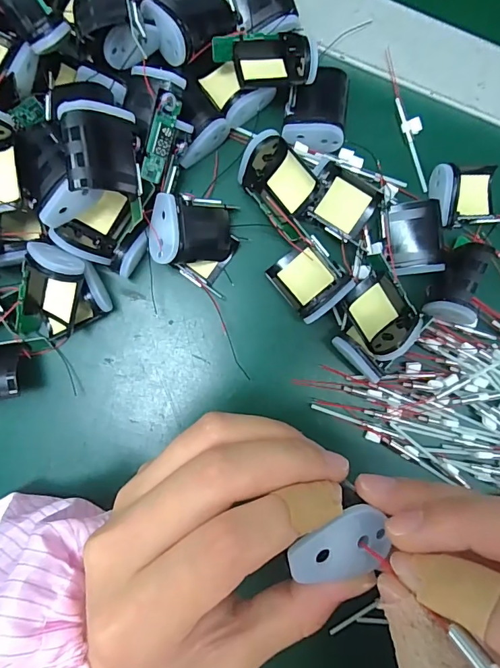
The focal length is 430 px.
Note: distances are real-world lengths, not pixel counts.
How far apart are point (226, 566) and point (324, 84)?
258mm

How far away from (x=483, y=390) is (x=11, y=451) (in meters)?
0.283

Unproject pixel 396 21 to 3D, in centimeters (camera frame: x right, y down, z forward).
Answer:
(9.2, -19.6, 26.8)

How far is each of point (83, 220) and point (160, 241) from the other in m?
0.046

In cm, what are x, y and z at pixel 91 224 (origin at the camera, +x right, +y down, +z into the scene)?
(-8.8, -6.1, 23.7)

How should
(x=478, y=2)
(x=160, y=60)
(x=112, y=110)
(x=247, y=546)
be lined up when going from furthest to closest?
(x=478, y=2) > (x=160, y=60) > (x=112, y=110) > (x=247, y=546)

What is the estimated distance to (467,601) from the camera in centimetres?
10.9

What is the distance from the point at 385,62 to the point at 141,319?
22.0 cm

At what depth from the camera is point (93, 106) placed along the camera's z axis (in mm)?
198

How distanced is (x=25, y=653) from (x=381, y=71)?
341 millimetres

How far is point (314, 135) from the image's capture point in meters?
0.251

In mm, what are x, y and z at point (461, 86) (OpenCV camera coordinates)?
(133, -156, 268)

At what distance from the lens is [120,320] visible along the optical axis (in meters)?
0.256

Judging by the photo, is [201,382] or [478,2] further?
[478,2]

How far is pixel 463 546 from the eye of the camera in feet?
0.391

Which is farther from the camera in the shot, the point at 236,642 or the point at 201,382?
the point at 201,382

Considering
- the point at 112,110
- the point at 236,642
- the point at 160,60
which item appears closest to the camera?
the point at 236,642

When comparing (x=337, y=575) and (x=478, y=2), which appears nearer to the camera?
(x=337, y=575)

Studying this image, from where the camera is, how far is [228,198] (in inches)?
10.31

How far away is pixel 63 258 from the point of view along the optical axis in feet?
0.715

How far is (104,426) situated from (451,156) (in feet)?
0.885

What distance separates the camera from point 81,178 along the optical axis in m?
0.197

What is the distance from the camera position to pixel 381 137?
268 millimetres
